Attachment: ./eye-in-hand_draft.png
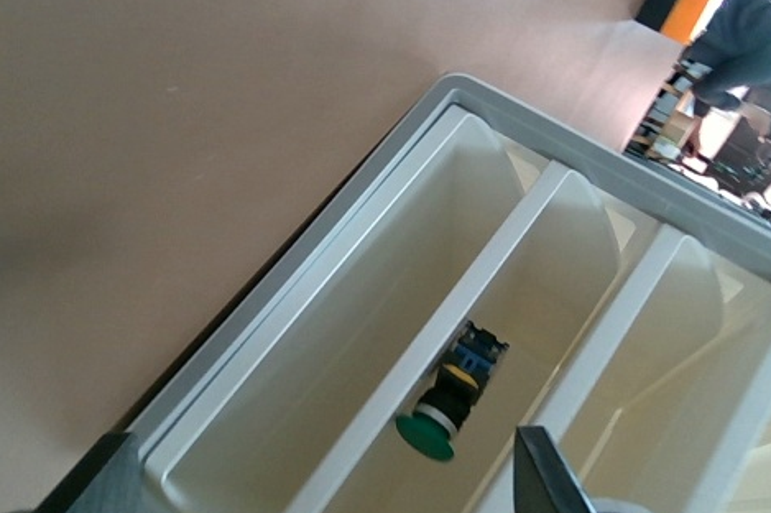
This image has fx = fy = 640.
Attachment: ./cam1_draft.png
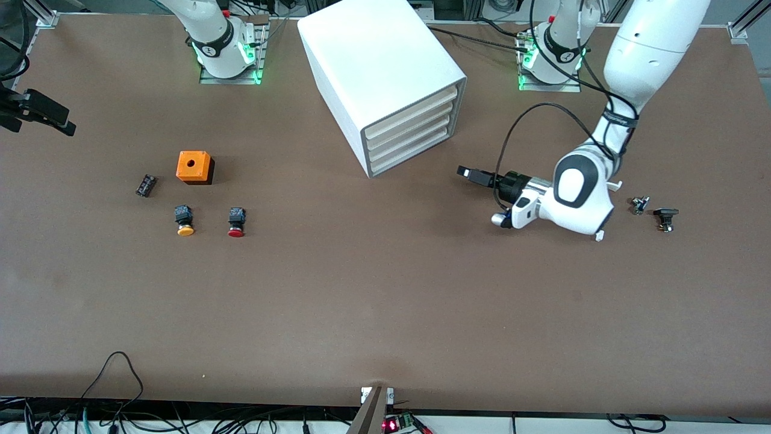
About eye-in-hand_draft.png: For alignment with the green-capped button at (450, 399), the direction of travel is right.
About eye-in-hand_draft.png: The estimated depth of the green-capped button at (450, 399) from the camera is 14.0 inches.
